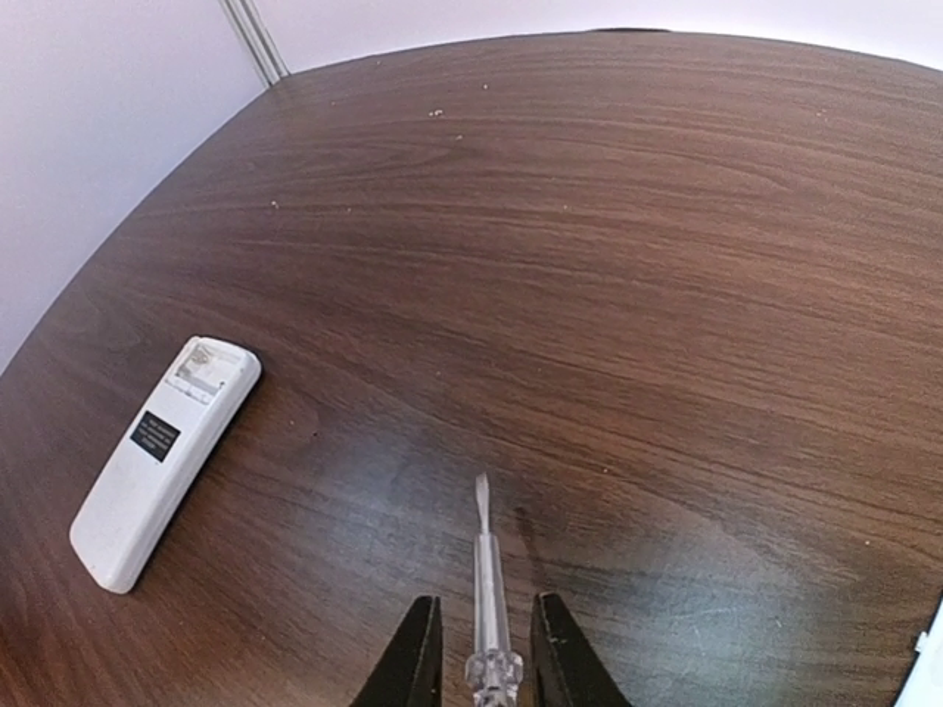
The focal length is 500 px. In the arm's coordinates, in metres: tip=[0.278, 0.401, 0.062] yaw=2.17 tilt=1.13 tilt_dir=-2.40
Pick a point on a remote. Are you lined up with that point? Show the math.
Remote: at (162, 457)
Spot straight below the gripper: (537, 641)
Error right in the image ≈ -0.157 m
Error up in the image ≈ 0.068 m
Image right, in the arm's axes = (cos(yaw), sin(yaw)) = (cos(2.17), sin(2.17)) = (-0.564, 0.826)
Image up, in the arm's axes = (-sin(yaw), cos(yaw)) = (-0.826, -0.564)
Move = error right × image right + error up × image up = -0.157 × (-0.564, 0.826) + 0.068 × (-0.826, -0.564) = (0.032, -0.168) m
Goal = tip + move = (0.278, 0.401) + (0.032, -0.168) = (0.310, 0.233) m
Length of the move = √(0.032² + (-0.168)²) = 0.171 m
Lined up (within 0.02 m)? 0.171 ≥ 0.02, so no
